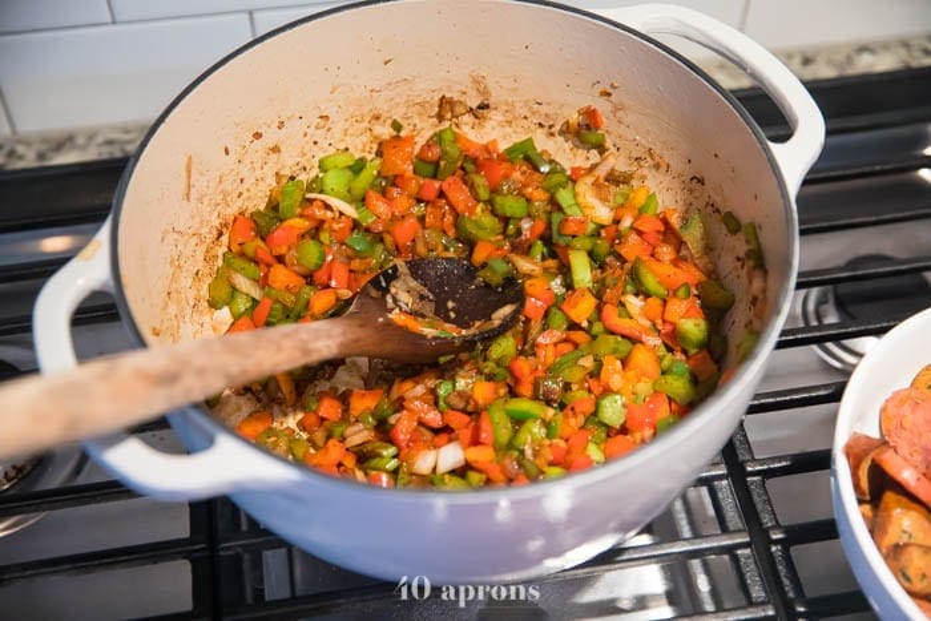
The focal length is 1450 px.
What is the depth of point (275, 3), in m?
0.70
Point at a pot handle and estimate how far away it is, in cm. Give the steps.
Pixel: (128, 447)
Opposite edges: (48, 282), (216, 495)
Span in pixels = sqrt((216 - 48)**2 + (495 - 282)**2) = 271 px
Physical span ~ 8.7 cm
Depth = focal length * physical span / span in pixels = 1450 * 8.7 / 271 = 46.5 cm
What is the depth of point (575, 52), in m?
0.62
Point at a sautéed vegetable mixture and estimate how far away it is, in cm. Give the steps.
Pixel: (516, 383)
Opposite edges: (213, 307), (732, 303)
Span in pixels = sqrt((732 - 213)**2 + (307 - 303)**2) = 519 px
Physical span ~ 22.4 cm
Depth = focal length * physical span / span in pixels = 1450 * 22.4 / 519 = 62.6 cm
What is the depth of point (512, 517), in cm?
46.7
